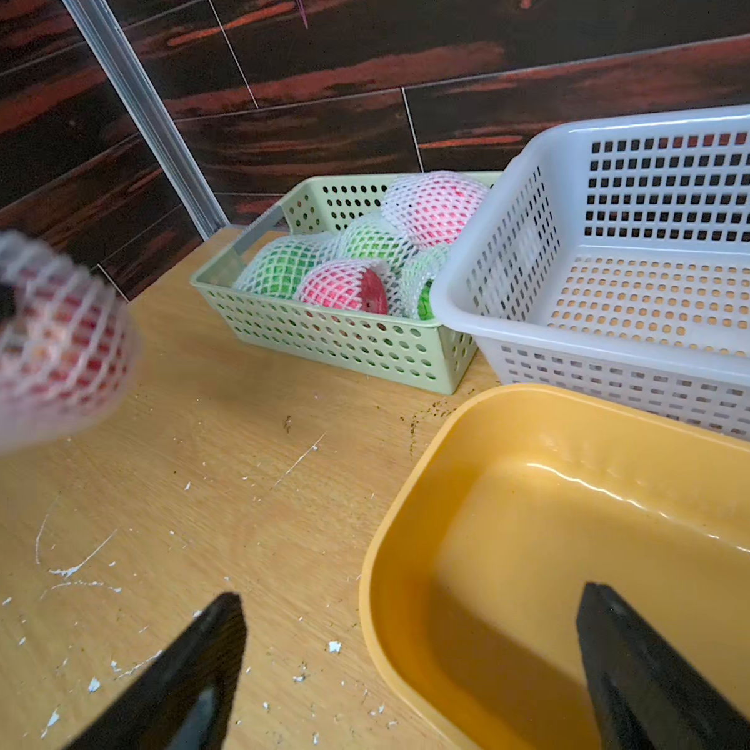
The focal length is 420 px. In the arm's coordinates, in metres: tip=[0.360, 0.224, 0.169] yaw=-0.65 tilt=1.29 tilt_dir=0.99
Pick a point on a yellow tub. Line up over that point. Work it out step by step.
Yellow tub: pixel (641, 415)
Spot straight below the gripper: (485, 735)
Gap right in the picture ≈ 0.103 m
Gap up in the picture ≈ 0.111 m
Picture right, in the arm's axes = (cos(yaw), sin(yaw)) = (cos(-0.65), sin(-0.65)) = (0.796, -0.605)
Picture up, in the arm's axes = (-sin(yaw), cos(yaw)) = (0.605, 0.796)
Move = gap right · picture right + gap up · picture up = 0.103 · (0.796, -0.605) + 0.111 · (0.605, 0.796) = (0.149, 0.026) m
New position = tip + move = (0.360, 0.224) + (0.149, 0.026) = (0.509, 0.250) m
Length of the move = √(0.149² + 0.026²) = 0.151 m
Lined up before moving (within 0.02 m)? 0.151 ≥ 0.02, so no
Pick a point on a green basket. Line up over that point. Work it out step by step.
Green basket: pixel (342, 344)
Spot straight below the gripper: (485, 735)
Gap right in the picture ≈ -0.088 m
Gap up in the picture ≈ 0.247 m
Picture right, in the arm's axes = (cos(yaw), sin(yaw)) = (cos(-0.65), sin(-0.65)) = (0.796, -0.605)
Picture up, in the arm's axes = (-sin(yaw), cos(yaw)) = (0.605, 0.796)
Move = gap right · picture right + gap up · picture up = -0.088 · (0.796, -0.605) + 0.247 · (0.605, 0.796) = (0.079, 0.250) m
New position = tip + move = (0.360, 0.224) + (0.079, 0.250) = (0.439, 0.474) m
Length of the move = √(0.079² + 0.250²) = 0.262 m
Lined up before moving (within 0.02 m)? 0.262 ≥ 0.02, so no
